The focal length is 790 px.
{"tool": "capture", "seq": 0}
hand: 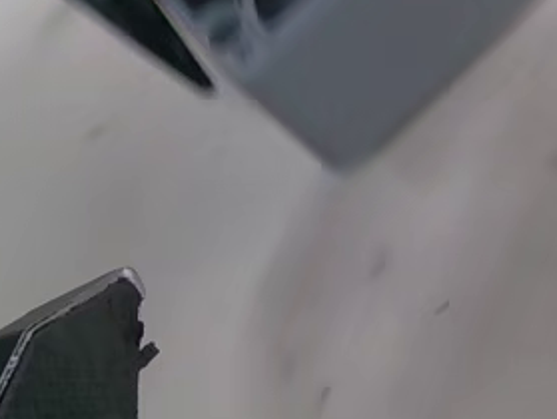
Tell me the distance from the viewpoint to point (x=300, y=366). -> Point (x=300, y=366) has a depth from the camera of 0.160 m.
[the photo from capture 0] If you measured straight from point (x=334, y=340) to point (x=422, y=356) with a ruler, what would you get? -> The straight-line distance between point (x=334, y=340) and point (x=422, y=356) is 0.019 m.
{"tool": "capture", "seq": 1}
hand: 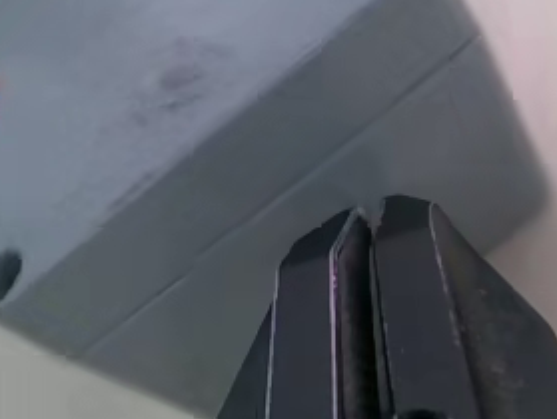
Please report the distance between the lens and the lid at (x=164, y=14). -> In this image, the depth of the lid at (x=164, y=14) is roughly 0.104 m.
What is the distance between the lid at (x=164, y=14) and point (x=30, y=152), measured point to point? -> The estimated distance from point (x=30, y=152) to the lid at (x=164, y=14) is 0.025 m.
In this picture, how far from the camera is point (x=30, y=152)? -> Measured from the camera, point (x=30, y=152) is 0.103 m away.
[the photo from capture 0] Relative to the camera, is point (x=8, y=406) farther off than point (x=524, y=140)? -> No.
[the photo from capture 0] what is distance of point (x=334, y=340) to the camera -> From the lens, point (x=334, y=340) is about 0.160 m away.
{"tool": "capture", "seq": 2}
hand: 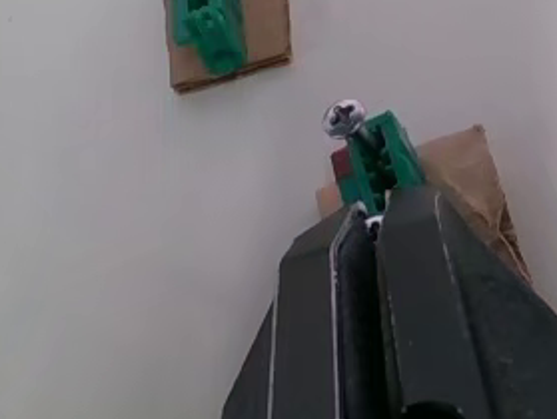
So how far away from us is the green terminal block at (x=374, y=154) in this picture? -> Relative to the camera, the green terminal block at (x=374, y=154) sits at a depth of 0.107 m.
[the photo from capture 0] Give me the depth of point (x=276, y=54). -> Point (x=276, y=54) lies at roughly 0.128 m from the camera.
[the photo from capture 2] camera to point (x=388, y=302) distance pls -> Point (x=388, y=302) appears at a camera distance of 0.073 m.
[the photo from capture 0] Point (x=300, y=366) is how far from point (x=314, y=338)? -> The direct distance between point (x=314, y=338) and point (x=300, y=366) works out to 0.006 m.
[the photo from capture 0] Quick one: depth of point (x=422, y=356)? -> The distance from the camera to point (x=422, y=356) is 0.152 m.
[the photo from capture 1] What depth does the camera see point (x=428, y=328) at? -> From the look of it, point (x=428, y=328) is 0.070 m from the camera.
